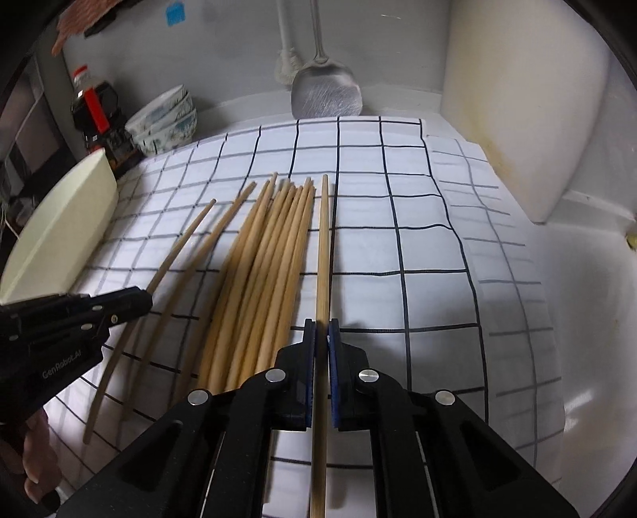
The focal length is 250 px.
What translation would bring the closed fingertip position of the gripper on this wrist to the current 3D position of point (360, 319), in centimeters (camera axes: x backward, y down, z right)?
(-1.1, -0.9, 2.2)

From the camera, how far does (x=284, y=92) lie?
315 millimetres

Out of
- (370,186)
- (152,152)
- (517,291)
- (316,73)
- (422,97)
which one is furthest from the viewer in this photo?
(422,97)

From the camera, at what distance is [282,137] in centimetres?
24.8

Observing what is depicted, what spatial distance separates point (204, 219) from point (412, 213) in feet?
0.59

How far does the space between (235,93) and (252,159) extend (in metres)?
0.20

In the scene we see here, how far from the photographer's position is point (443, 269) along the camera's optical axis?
148mm

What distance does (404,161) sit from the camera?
0.22 meters

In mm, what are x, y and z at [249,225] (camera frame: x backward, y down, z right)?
(-188, -37, -56)

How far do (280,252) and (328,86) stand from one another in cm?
23.0

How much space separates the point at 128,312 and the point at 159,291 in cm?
4.9

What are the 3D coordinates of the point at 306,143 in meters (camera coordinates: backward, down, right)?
(-0.242, -0.140, -0.015)

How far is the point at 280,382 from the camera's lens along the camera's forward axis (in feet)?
0.23

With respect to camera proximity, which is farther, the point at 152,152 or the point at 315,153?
the point at 152,152

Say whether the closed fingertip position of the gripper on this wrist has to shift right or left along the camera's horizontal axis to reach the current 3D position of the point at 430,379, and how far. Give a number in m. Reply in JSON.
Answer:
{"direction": "right", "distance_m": 0.059}

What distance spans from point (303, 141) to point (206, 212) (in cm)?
13.0

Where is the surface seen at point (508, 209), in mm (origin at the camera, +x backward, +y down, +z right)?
(-183, -61, 186)

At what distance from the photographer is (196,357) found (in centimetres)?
13.3

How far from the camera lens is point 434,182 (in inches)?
8.02

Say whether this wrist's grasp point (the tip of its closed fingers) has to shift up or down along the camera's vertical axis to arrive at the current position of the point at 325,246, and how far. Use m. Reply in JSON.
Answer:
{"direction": "up", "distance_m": 0.053}

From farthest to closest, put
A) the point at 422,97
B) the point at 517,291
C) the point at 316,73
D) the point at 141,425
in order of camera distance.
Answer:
the point at 422,97
the point at 316,73
the point at 517,291
the point at 141,425

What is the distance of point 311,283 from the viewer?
15.8 centimetres

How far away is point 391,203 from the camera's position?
0.19m

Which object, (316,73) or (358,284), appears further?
(316,73)

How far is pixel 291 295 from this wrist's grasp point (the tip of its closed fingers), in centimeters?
3.5

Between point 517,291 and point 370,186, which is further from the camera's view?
point 370,186

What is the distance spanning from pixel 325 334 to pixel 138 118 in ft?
1.42
